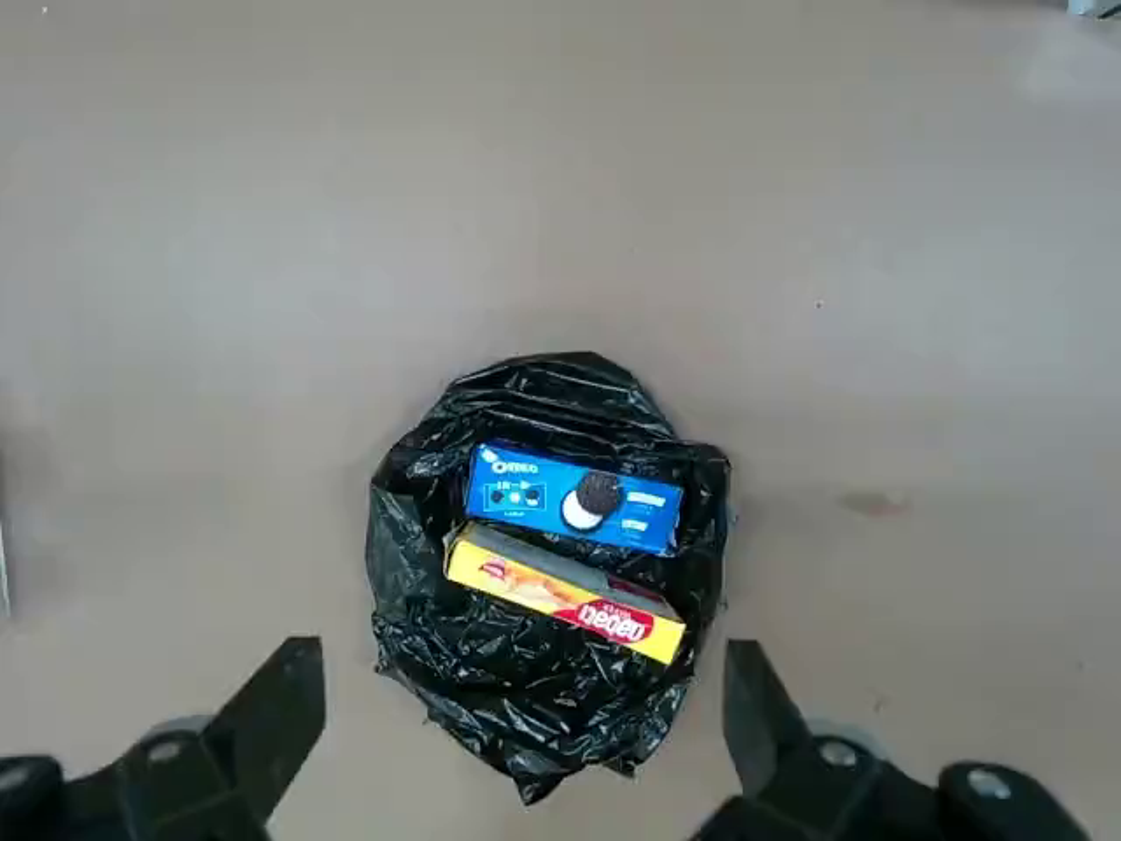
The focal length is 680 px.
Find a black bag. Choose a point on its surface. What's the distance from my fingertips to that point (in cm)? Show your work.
Where the fingertips would meet: at (527, 650), depth ~ 15.6 cm
Black bag: at (535, 692), depth ~ 63.7 cm
Ahead = object depth - fingertip depth = 63.7 - 15.6 = 48.1 cm
Right of the fingertips ~ -1.8 cm
Down from the fingertips ~ 19.6 cm
Straight-line distance = sqrt(ahead**2 + right**2 + down**2) = sqrt(48.1**2 + (-1.8)**2 + 19.6**2) = 52.0 cm
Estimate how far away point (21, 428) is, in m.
0.61
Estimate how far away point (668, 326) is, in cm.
61.8
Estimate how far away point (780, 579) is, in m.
0.65
